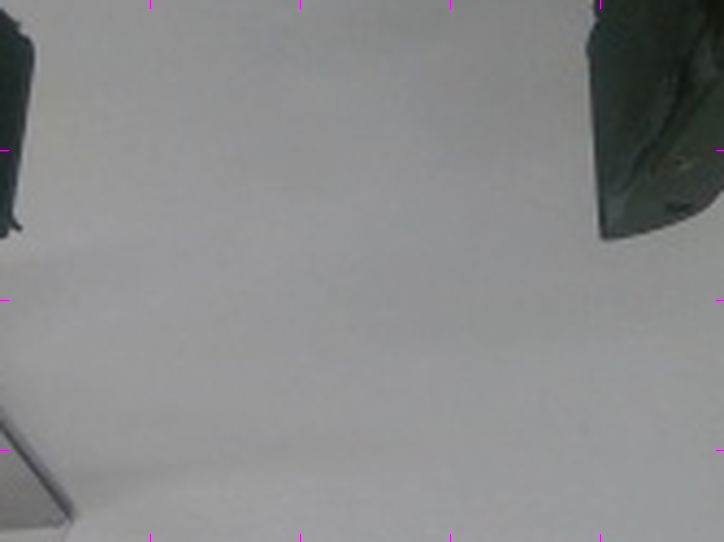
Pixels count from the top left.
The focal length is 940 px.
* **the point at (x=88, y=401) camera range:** 225 mm
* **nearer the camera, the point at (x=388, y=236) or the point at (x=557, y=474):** the point at (x=388, y=236)
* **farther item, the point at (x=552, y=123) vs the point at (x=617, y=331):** the point at (x=617, y=331)
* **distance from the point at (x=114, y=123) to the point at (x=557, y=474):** 118 mm
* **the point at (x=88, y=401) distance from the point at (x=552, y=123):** 131 mm
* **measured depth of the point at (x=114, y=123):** 172 mm
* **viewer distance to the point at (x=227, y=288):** 193 mm
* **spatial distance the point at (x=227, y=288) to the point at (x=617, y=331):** 77 mm
